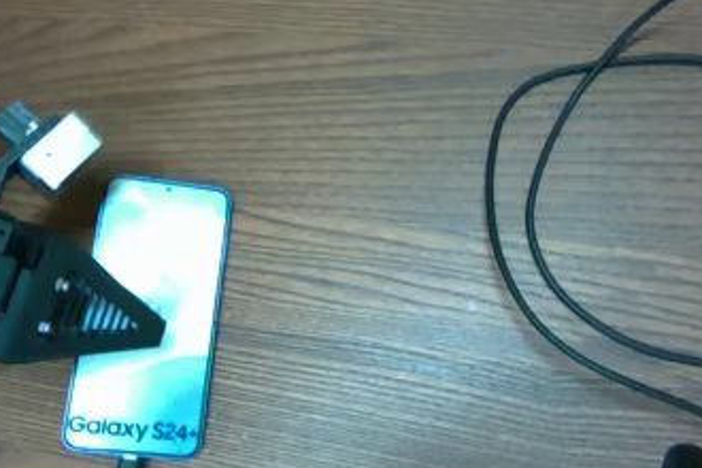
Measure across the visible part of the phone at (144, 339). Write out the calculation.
Physical span ≈ 16.2 cm
Edges: (131, 454), (164, 179)
Apparent span = √((164 - 131)² + (454 - 179)²) = 277 px
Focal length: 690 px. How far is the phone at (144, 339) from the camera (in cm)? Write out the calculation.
Depth = focal length · physical span / apparent span = 690 · 16.2 / 277 = 40.4 cm
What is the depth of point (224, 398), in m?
0.40
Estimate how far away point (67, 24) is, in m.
0.49
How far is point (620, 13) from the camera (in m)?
0.43
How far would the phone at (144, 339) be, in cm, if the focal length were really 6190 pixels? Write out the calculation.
Depth = focal length · physical span / apparent span = 6190 · 16.2 / 277 = 362.0 cm
